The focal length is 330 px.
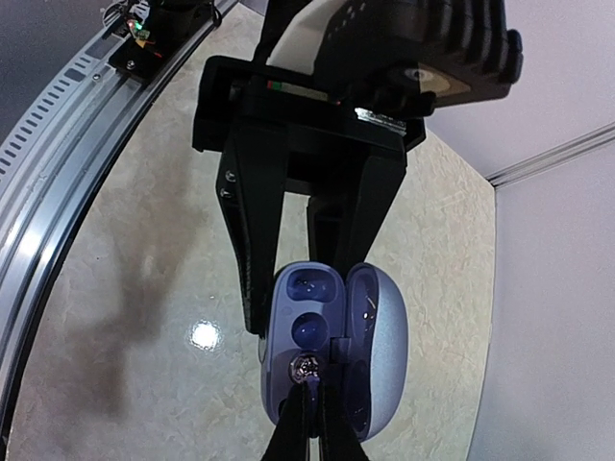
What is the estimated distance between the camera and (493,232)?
0.666 meters

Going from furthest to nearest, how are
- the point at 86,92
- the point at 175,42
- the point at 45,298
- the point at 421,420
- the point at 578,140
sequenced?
the point at 578,140
the point at 421,420
the point at 175,42
the point at 86,92
the point at 45,298

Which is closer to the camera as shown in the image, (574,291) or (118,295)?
(118,295)

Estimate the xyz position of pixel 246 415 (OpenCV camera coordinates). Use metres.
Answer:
(-0.069, 0.206, 0.319)

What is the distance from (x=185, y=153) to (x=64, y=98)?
175mm

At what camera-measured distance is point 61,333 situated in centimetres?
24.8

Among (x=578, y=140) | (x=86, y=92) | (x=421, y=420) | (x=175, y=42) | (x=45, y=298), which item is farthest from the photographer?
(x=578, y=140)

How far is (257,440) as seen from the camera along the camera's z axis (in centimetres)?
31.6

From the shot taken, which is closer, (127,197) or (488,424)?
(127,197)

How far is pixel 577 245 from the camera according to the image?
495 mm

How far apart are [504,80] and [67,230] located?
364mm

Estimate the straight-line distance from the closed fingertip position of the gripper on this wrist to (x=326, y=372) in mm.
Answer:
16

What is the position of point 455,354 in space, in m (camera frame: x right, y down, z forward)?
(0.255, 0.220, 0.507)

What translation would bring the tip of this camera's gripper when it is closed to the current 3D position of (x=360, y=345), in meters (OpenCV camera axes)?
(0.016, -0.014, 0.011)

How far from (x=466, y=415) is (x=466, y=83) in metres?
0.627

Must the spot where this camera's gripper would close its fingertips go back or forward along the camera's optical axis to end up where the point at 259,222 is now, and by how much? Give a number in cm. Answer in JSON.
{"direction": "forward", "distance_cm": 2.2}

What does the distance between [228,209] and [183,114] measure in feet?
0.938

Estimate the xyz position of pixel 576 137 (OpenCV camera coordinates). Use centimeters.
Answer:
(60.3, -20.6, 54.9)

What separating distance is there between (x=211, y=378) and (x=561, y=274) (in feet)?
2.068

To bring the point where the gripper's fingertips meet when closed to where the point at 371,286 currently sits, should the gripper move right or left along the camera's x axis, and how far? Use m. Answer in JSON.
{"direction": "right", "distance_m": 0.020}

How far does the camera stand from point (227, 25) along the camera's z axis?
0.443m

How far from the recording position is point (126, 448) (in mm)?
246

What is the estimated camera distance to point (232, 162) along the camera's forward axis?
113mm

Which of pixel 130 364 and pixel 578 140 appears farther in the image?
pixel 578 140

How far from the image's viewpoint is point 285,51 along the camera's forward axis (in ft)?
0.364

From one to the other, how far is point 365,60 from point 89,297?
0.327 m

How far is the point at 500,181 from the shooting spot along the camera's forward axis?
74.1cm
